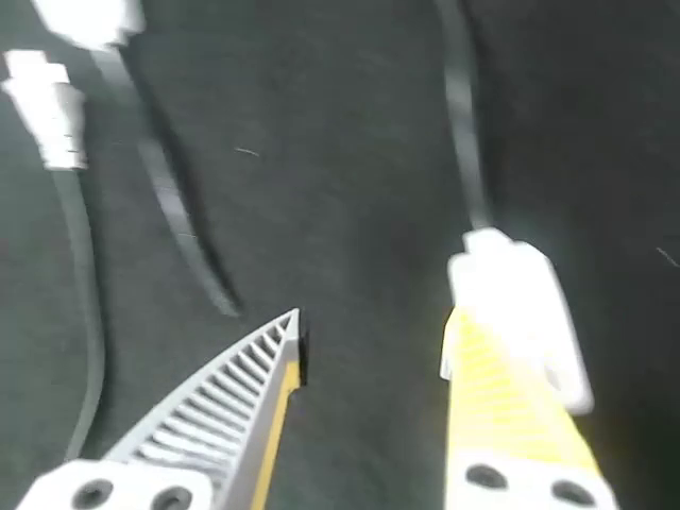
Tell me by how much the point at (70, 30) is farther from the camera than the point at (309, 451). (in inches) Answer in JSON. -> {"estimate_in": 1.6}
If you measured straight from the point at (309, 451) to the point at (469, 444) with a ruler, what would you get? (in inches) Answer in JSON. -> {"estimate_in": 4.4}
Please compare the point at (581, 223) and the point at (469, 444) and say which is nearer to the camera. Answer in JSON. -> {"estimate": "point at (469, 444)"}
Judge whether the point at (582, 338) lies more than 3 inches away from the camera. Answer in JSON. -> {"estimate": true}
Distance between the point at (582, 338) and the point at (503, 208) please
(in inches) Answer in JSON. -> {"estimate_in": 2.1}
